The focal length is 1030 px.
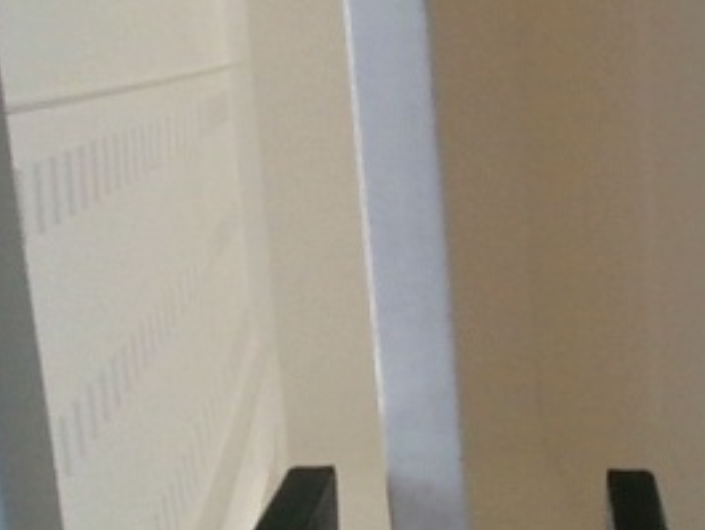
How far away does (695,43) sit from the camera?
19.8 cm

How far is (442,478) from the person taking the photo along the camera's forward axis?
0.510 feet

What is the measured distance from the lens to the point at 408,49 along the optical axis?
0.470 ft

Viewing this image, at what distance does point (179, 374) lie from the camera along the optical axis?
0.318 metres

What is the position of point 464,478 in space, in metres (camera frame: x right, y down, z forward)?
(0.017, 0.031, 0.156)

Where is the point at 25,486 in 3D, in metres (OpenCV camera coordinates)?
(-0.047, 0.032, 0.166)

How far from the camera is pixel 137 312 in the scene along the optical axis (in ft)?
0.882

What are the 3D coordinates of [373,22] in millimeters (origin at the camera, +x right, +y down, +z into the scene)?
(3, -34, 143)

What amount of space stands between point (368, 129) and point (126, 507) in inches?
5.14

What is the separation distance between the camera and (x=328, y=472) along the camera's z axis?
16.7 centimetres

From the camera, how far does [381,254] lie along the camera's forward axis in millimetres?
148

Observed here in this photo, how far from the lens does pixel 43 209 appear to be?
197 millimetres

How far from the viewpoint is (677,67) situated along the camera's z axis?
0.215 metres
